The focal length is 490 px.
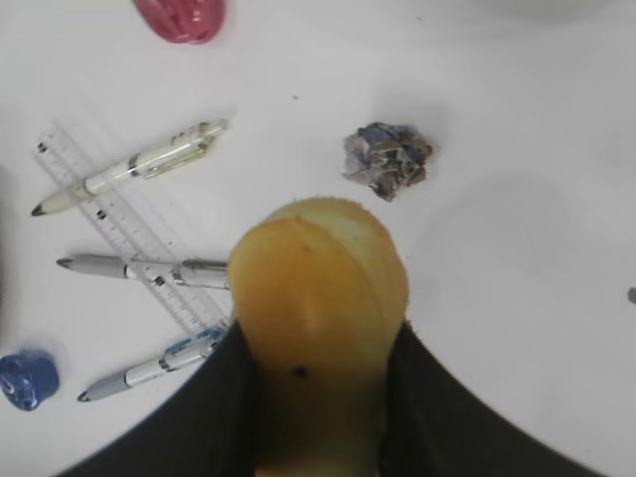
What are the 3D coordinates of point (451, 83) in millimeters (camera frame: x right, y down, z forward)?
(58, -59, 214)

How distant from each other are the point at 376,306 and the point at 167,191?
0.708ft

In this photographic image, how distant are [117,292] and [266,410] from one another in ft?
0.820

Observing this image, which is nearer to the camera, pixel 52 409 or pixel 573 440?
pixel 573 440

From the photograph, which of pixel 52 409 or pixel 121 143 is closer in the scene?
pixel 121 143

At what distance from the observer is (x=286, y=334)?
0.086 m

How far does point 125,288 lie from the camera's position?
30.9cm

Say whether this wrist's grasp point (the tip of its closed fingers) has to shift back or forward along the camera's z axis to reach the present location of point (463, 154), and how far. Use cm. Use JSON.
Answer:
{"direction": "forward", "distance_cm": 10.0}

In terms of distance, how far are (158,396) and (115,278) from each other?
0.086 meters

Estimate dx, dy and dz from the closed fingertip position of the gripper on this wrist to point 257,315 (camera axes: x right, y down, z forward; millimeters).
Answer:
(-10, -8, -32)

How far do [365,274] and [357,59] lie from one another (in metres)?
0.159

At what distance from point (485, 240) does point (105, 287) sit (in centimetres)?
23.3

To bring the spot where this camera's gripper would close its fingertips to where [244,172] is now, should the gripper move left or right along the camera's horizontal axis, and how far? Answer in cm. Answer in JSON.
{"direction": "left", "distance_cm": 3.9}

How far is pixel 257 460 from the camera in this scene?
98 mm

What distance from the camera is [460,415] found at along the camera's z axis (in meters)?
0.073

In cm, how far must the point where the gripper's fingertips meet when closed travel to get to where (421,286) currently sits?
13.7

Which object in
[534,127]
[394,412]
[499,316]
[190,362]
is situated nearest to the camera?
[394,412]

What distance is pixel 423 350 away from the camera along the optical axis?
9.4 cm

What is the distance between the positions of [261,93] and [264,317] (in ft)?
0.573

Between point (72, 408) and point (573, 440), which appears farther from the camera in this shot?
point (72, 408)

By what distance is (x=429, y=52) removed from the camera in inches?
8.37

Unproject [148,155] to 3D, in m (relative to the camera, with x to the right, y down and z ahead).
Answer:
(-0.092, -0.034, 0.263)

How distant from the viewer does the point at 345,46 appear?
22.3 cm

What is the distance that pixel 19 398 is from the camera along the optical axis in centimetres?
34.3

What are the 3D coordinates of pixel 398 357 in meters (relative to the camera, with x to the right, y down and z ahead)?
(0.015, 0.026, 0.091)

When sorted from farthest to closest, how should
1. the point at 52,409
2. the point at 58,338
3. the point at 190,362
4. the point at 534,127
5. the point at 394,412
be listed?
1. the point at 52,409
2. the point at 58,338
3. the point at 190,362
4. the point at 534,127
5. the point at 394,412

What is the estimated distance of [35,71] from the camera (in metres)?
0.280
